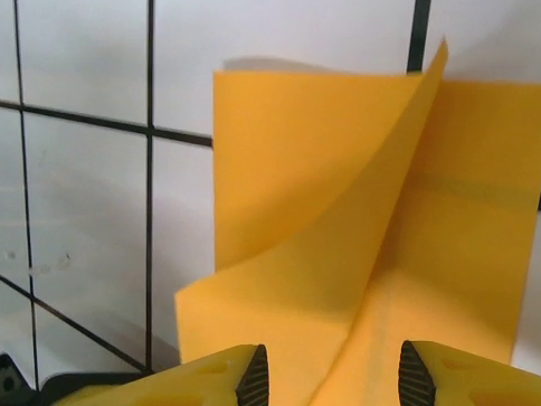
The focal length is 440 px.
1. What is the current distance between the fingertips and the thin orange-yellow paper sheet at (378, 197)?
approx 43 millimetres
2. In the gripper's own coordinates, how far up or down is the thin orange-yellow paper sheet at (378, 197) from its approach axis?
23 millimetres up
